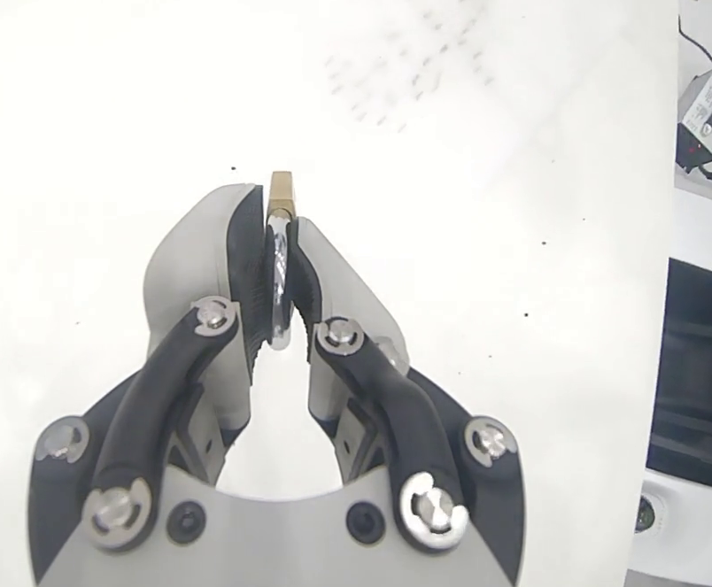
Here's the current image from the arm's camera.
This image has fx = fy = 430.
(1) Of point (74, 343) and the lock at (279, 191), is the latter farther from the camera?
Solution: No.
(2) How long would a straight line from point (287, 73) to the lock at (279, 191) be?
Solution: 0.130 meters.
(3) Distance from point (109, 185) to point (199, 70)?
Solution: 0.080 meters.
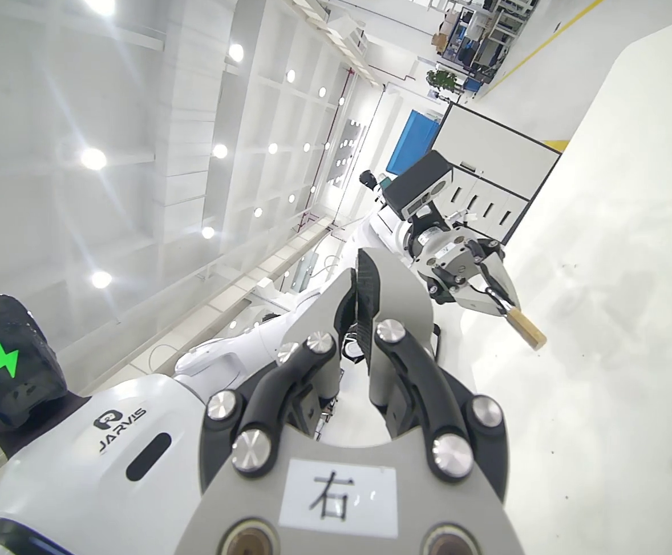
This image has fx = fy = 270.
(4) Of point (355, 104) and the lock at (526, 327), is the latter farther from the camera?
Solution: No.
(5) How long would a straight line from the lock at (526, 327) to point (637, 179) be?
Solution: 0.265 meters.
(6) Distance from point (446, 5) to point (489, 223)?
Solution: 5.707 meters.
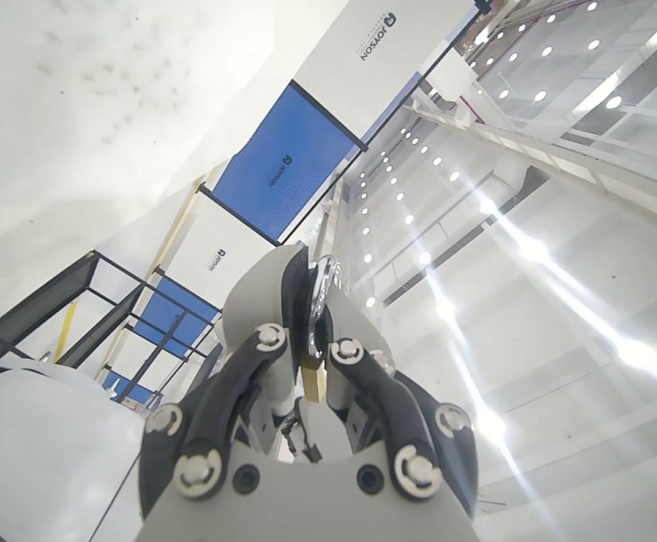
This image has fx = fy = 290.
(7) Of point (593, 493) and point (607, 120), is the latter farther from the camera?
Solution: Yes.
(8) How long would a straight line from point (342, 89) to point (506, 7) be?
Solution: 11.934 meters.
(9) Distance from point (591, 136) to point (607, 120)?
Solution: 0.540 meters.
